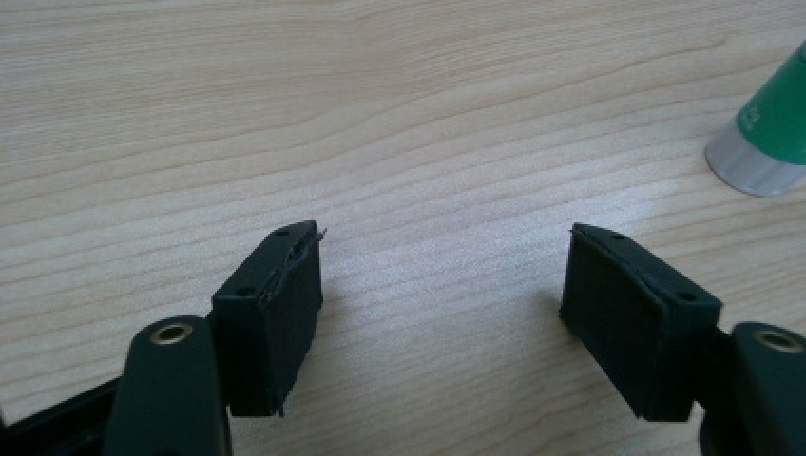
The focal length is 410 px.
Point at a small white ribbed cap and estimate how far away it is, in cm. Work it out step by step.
Position in the image: (763, 175)
Opposite edges: (737, 189), (760, 153)
Size in the image = √((760 − 737)² + (189 − 153)²) = 43 px
Physical size ≈ 1.2 cm
Distance from the camera = focal length × physical size ÷ size in the image = 410 × 1.2 ÷ 43 = 11.4 cm
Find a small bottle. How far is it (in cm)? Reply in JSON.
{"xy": [757, 151], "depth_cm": 11.5}
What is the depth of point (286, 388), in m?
0.072
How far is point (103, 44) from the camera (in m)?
0.158
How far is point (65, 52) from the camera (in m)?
0.155
